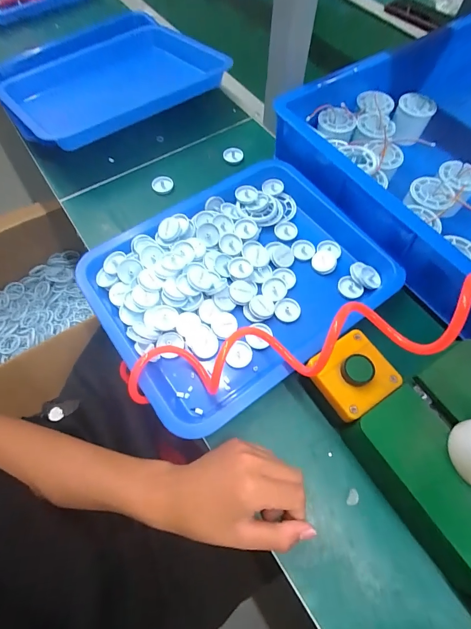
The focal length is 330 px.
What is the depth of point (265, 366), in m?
0.37
